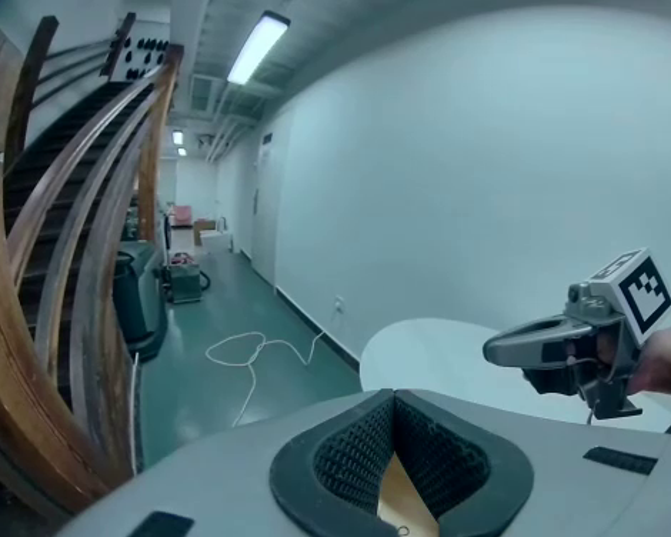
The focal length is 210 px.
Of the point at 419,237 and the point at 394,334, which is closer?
the point at 394,334

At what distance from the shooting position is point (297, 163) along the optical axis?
1.944 m

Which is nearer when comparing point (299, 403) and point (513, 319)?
point (513, 319)

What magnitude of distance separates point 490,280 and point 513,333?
646 millimetres

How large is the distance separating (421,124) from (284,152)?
169.8 centimetres

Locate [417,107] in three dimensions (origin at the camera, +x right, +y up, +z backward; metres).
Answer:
(0.367, 0.825, -0.903)

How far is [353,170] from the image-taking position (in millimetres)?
1314

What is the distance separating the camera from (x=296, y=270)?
6.697ft

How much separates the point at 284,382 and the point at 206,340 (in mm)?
778

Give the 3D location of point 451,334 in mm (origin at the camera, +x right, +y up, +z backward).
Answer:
(350, -205, -572)

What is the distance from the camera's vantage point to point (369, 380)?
0.400 m

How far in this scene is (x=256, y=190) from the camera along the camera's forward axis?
2966mm

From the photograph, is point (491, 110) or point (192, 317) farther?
point (192, 317)

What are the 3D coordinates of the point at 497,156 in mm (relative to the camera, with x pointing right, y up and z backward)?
(587, 450, -625)

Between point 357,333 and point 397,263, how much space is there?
57.7 cm

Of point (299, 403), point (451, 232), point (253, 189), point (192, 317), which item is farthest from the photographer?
point (253, 189)

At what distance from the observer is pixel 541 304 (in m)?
0.521

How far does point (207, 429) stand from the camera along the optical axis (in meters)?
0.906

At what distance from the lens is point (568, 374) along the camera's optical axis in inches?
4.56

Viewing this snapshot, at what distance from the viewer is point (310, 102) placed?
1781 mm

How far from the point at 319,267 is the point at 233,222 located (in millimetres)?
3610

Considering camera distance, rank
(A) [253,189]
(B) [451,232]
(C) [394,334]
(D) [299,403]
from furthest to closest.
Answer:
(A) [253,189] → (D) [299,403] → (B) [451,232] → (C) [394,334]

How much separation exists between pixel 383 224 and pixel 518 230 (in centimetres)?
67.4
